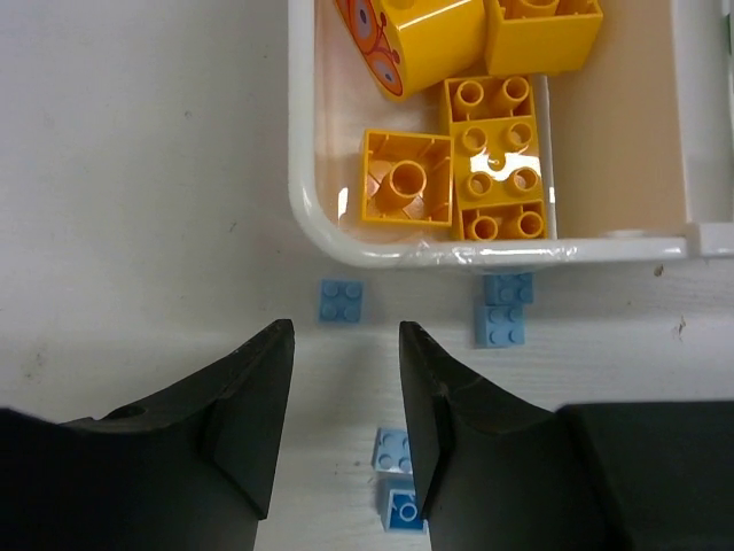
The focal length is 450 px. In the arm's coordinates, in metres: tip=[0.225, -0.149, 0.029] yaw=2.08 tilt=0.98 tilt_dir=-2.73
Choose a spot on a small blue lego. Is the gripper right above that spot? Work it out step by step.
Small blue lego: at (340, 307)
Spot straight below the gripper: (345, 329)
Error right in the picture ≈ -0.002 m
Error up in the picture ≈ 0.008 m
Picture right, in the arm's axes = (cos(yaw), sin(yaw)) = (cos(2.08), sin(2.08)) = (-0.487, 0.873)
Picture up, in the arm's axes = (-sin(yaw), cos(yaw)) = (-0.873, -0.487)
Move = error right · picture right + error up · picture up = -0.002 · (-0.487, 0.873) + 0.008 · (-0.873, -0.487) = (-0.006, -0.006) m
New position = tip + move = (0.225, -0.149) + (-0.006, -0.006) = (0.219, -0.155) m
Length of the move = √((-0.006)² + (-0.006)²) = 0.008 m
Lined up (within 0.02 m)? 0.008 < 0.02, so yes
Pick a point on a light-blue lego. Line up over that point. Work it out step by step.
Light-blue lego: at (498, 324)
Spot straight below the gripper: (345, 329)
Error right in the picture ≈ 0.058 m
Error up in the picture ≈ 0.002 m
Picture right, in the arm's axes = (cos(yaw), sin(yaw)) = (cos(2.08), sin(2.08)) = (-0.487, 0.873)
Picture up, in the arm's axes = (-sin(yaw), cos(yaw)) = (-0.873, -0.487)
Move = error right · picture right + error up · picture up = 0.058 · (-0.487, 0.873) + 0.002 · (-0.873, -0.487) = (-0.030, 0.050) m
New position = tip + move = (0.225, -0.149) + (-0.030, 0.050) = (0.195, -0.099) m
Length of the move = √((-0.030)² + 0.050²) = 0.058 m
Lined up before the move (within 0.02 m)? 0.058 ≥ 0.02, so no
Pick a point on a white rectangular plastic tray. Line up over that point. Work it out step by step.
White rectangular plastic tray: at (640, 169)
Spot straight below the gripper: (345, 329)
Error right in the picture ≈ 0.083 m
Error up in the picture ≈ 0.048 m
Picture right, in the arm's axes = (cos(yaw), sin(yaw)) = (cos(2.08), sin(2.08)) = (-0.487, 0.873)
Picture up, in the arm's axes = (-sin(yaw), cos(yaw)) = (-0.873, -0.487)
Move = error right · picture right + error up · picture up = 0.083 · (-0.487, 0.873) + 0.048 · (-0.873, -0.487) = (-0.082, 0.049) m
New position = tip + move = (0.225, -0.149) + (-0.082, 0.049) = (0.143, -0.100) m
Length of the move = √((-0.082)² + 0.049²) = 0.096 m
Lined up before the move (within 0.02 m)? 0.096 ≥ 0.02, so no
